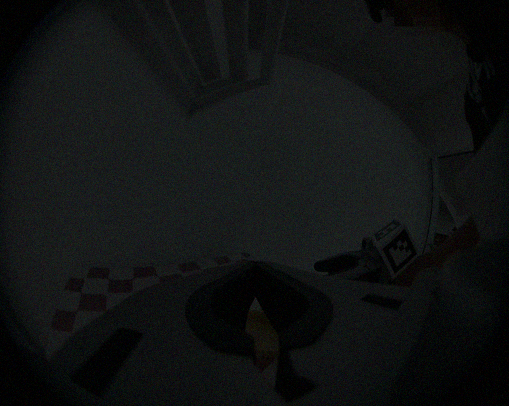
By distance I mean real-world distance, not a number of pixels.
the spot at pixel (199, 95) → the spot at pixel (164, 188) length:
76.5 centimetres.
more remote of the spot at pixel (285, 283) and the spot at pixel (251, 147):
The spot at pixel (251, 147).
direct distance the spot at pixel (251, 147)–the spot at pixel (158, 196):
66.1 centimetres.
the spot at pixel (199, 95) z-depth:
71.1 centimetres.
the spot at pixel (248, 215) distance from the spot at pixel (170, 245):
59.3 centimetres.
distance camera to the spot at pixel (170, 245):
72.9 centimetres.
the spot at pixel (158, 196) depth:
62.7 centimetres.
